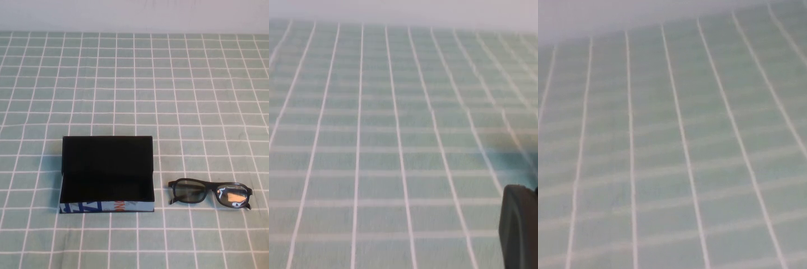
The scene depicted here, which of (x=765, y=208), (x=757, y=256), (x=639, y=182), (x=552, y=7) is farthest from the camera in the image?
(x=552, y=7)

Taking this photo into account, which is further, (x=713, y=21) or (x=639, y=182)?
(x=713, y=21)

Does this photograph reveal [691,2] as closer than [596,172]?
No

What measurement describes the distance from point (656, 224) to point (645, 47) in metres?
0.37

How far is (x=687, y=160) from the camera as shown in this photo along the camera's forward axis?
1.699 feet

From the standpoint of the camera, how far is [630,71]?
2.310ft

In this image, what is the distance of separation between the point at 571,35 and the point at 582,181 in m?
0.34

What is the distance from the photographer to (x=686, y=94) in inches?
24.80

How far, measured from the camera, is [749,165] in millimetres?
496

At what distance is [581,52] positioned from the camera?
78.1 centimetres

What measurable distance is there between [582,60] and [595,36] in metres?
0.07

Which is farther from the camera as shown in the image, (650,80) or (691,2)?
(691,2)

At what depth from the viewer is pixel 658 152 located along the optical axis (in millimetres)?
537

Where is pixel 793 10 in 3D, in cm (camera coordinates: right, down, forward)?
(17.1, -17.4, 79.7)

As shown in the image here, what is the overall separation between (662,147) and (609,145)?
0.183 feet

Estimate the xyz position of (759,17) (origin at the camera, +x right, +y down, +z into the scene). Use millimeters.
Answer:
(123, -165, 795)

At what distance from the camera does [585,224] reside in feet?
1.51

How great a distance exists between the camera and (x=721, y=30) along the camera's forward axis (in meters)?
0.78

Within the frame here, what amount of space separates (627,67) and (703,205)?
306 millimetres

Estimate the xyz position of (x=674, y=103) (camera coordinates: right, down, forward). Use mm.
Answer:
(2, -34, 615)

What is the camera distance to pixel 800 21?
762 millimetres

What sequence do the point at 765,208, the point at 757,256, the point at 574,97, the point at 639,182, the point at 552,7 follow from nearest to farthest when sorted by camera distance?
the point at 757,256
the point at 765,208
the point at 639,182
the point at 574,97
the point at 552,7

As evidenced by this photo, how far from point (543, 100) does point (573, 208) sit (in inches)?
8.79
